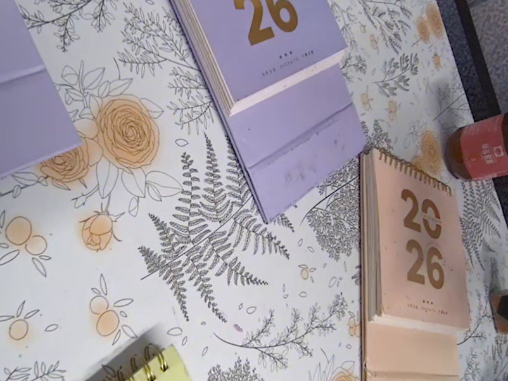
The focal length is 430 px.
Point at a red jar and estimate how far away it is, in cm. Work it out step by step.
Pixel: (503, 144)
Edge pixels: (491, 117), (507, 174)
Size in pixels = √((507 - 491)² + (174 - 117)²) = 59 px
Actual size ≈ 5.8 cm
Distance = focal length · actual size / size in pixels = 430 · 5.8 / 59 = 42.3 cm
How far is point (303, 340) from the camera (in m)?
0.305
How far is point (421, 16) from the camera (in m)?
0.505
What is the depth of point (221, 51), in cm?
28.0
